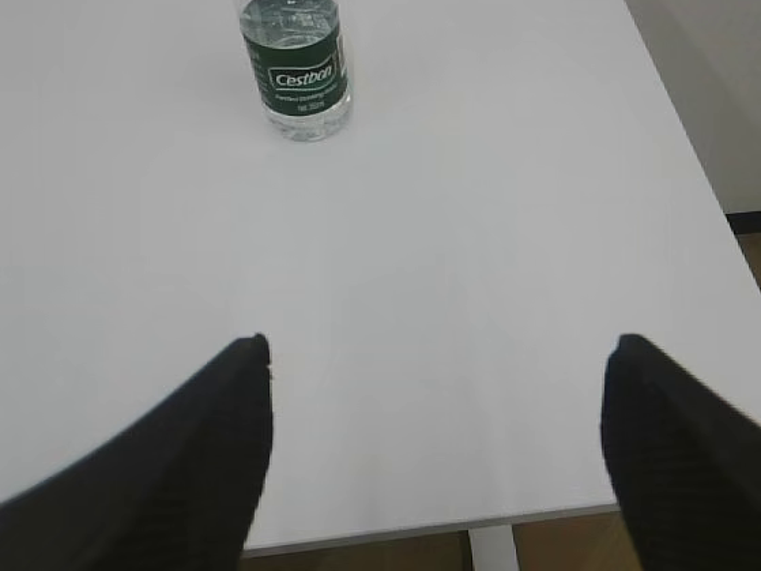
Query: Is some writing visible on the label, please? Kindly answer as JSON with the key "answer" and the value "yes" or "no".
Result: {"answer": "yes"}
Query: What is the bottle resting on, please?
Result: The table
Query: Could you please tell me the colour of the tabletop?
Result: White
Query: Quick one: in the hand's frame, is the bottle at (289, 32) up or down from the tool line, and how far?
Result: 0.5 inches up.
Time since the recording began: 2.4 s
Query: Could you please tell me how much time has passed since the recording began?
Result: 2.4 s
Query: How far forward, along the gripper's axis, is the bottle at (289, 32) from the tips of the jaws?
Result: 11.2 inches.
